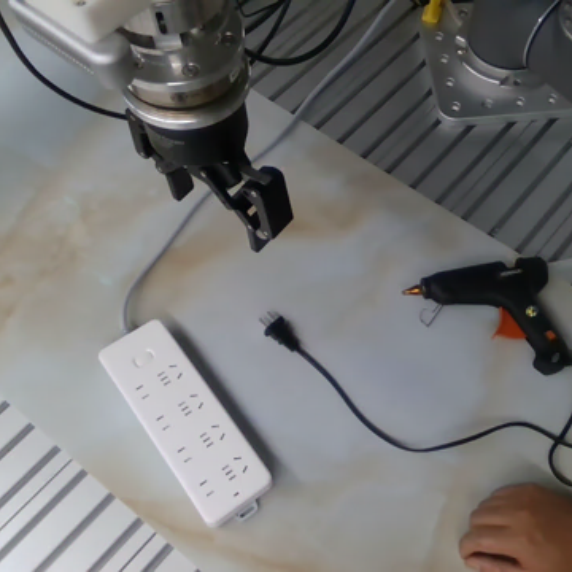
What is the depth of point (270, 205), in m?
0.560
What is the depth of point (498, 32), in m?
0.945
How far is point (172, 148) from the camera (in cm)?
52.0
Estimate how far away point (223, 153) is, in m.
0.533
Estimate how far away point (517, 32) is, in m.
0.920
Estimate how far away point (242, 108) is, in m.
0.528
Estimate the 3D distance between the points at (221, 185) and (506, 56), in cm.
55.3
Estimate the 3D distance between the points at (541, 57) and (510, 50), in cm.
5.3
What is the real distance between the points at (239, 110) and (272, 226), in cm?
9.6
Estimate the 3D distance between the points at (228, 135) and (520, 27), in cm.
53.4
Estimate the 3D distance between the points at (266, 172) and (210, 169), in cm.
4.8
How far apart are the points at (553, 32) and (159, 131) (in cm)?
56.7
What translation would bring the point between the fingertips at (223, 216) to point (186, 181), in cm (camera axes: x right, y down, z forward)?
-3.3, -3.1, 0.3
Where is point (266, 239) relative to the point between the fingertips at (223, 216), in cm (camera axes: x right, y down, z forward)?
4.2, 2.2, -3.5
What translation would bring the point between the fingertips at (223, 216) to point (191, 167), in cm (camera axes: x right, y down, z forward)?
-1.3, -3.3, -6.4
